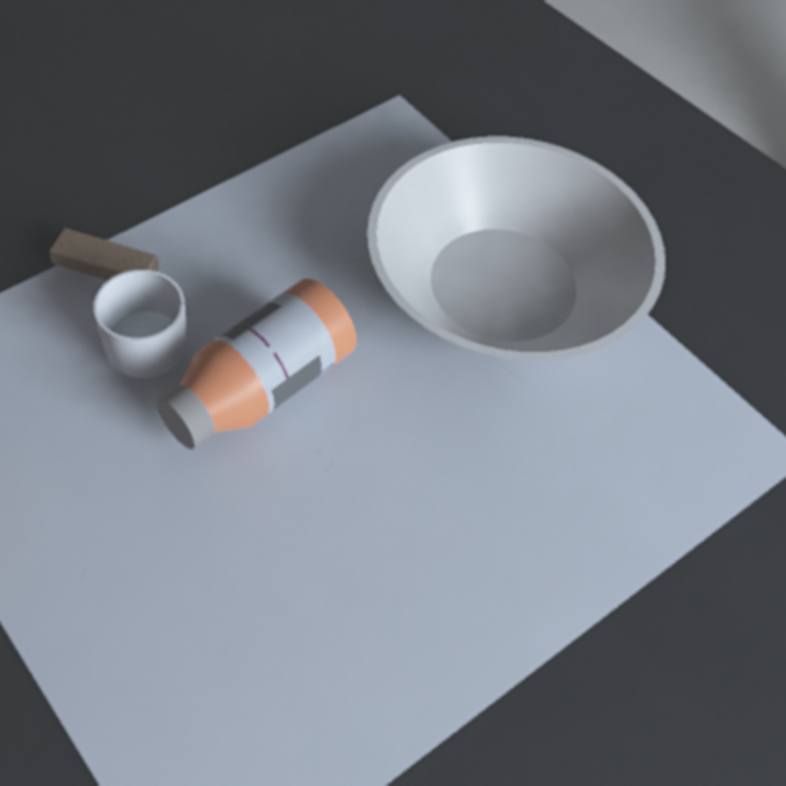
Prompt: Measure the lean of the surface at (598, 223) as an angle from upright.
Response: About 43 deg.

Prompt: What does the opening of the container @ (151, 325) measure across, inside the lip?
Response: About 4.3 cm.

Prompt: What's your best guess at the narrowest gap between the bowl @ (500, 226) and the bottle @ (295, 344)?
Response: About 2.5 cm.

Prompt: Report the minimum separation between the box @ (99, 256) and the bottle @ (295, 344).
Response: About 6.9 cm.

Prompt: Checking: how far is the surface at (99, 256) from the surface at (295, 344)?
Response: About 13.9 cm.

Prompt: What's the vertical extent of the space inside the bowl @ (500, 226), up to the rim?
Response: About 3.6 cm.

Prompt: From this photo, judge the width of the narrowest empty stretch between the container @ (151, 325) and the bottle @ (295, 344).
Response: About 1.6 cm.

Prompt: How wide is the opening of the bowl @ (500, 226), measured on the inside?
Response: About 14.8 cm.

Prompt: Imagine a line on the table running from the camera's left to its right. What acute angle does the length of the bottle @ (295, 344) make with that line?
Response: About 45 deg.

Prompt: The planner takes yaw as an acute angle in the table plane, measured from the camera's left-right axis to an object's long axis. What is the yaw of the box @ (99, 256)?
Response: About 17 deg.

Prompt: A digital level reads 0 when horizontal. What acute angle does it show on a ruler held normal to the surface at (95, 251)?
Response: About 90 deg.

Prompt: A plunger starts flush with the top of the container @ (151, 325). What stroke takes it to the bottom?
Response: About 3.1 cm.

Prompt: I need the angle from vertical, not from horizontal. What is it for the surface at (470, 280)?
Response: About 90 deg.

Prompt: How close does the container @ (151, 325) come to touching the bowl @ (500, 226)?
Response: About 10.0 cm.

